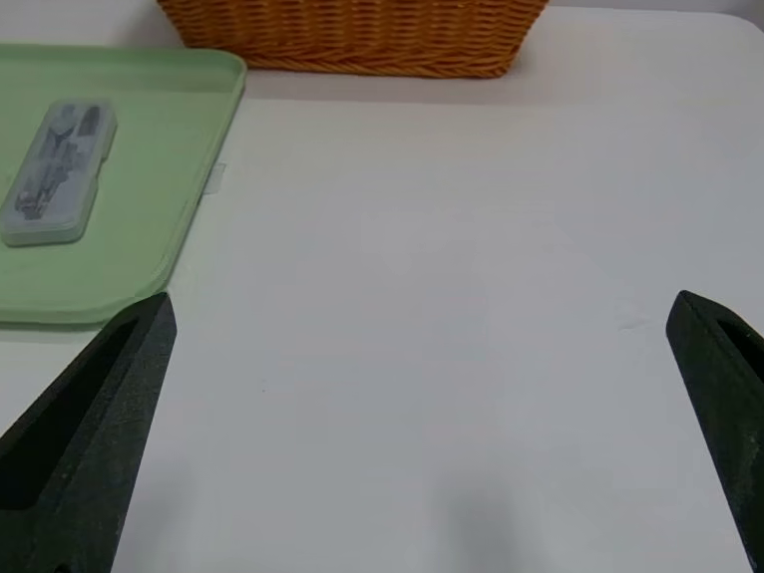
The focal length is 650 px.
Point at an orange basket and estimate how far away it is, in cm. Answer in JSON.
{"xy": [358, 23], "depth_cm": 41.3}
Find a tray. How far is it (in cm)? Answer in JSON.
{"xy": [139, 268], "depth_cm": 28.6}
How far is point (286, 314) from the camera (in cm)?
26.9
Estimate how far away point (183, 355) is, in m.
0.251
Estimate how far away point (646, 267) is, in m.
0.295
